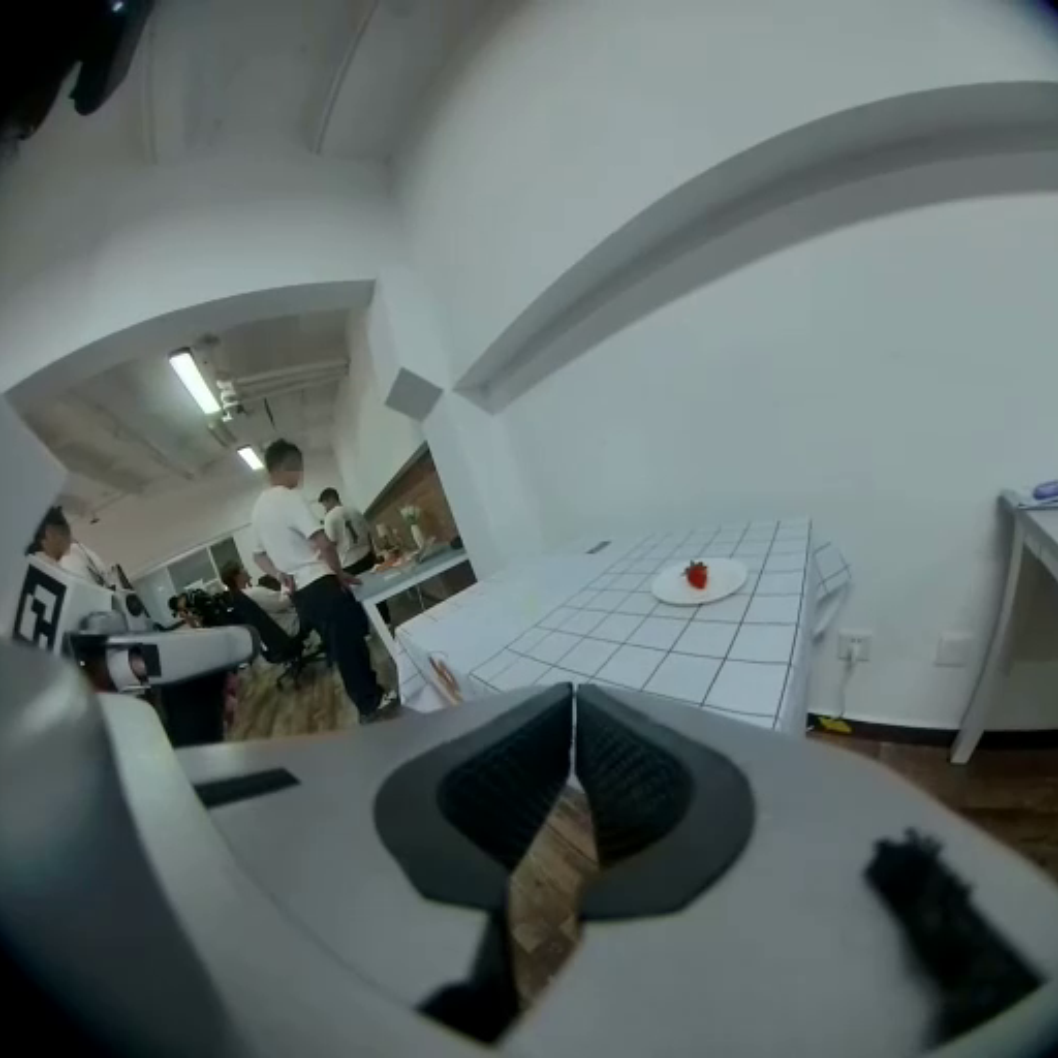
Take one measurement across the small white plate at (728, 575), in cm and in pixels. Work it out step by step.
Actual size ≈ 15.3 cm
Opposite edges: (652, 590), (747, 571)
Size in pixels = √((747 - 652)² + (590 - 571)²) = 97 px
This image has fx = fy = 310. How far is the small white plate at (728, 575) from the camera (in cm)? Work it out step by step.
Depth = focal length · actual size / size in pixels = 310 · 15.3 / 97 = 48.9 cm
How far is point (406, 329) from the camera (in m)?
1.067
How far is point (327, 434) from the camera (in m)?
4.558
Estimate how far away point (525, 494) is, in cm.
134.3
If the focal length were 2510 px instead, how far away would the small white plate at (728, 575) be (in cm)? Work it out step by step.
Depth = focal length · actual size / size in pixels = 2510 · 15.3 / 97 = 395.9 cm
